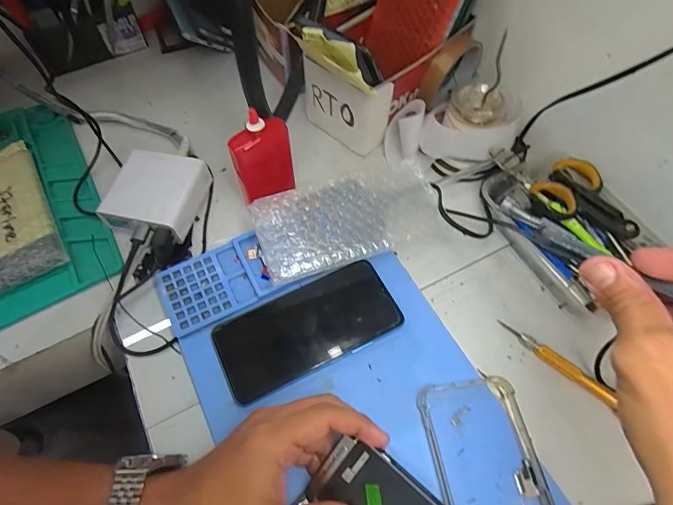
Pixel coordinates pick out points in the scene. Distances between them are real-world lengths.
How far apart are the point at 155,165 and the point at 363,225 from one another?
0.23 m

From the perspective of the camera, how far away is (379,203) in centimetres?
40.1

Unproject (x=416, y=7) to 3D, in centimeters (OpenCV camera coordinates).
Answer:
(8.2, -25.5, 43.0)

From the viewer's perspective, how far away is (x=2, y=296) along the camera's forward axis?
38.7 cm

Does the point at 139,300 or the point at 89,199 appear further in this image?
the point at 89,199

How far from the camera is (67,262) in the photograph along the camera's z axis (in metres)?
0.40

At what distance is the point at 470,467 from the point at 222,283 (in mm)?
260

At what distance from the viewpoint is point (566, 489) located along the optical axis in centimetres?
32.7

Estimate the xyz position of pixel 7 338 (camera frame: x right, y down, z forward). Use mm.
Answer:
(-316, 83, 372)

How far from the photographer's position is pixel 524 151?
45.9 cm

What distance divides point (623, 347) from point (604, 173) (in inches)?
11.28

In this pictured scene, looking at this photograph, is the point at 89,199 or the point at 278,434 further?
the point at 89,199

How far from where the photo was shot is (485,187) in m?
0.42

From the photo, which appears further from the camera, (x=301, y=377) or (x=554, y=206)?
(x=554, y=206)

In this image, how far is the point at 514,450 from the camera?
12.91 inches

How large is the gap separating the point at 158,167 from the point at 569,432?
0.45m

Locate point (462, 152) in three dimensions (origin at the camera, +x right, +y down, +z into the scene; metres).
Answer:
(0.134, -0.107, 0.447)

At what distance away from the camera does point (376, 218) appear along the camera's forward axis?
39.1cm

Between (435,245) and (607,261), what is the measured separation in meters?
0.20

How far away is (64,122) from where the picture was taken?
0.51m

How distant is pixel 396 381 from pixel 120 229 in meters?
0.32

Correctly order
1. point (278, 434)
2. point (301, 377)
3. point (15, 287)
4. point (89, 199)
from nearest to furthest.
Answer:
point (278, 434)
point (301, 377)
point (15, 287)
point (89, 199)

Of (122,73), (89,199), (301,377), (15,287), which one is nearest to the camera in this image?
(301,377)
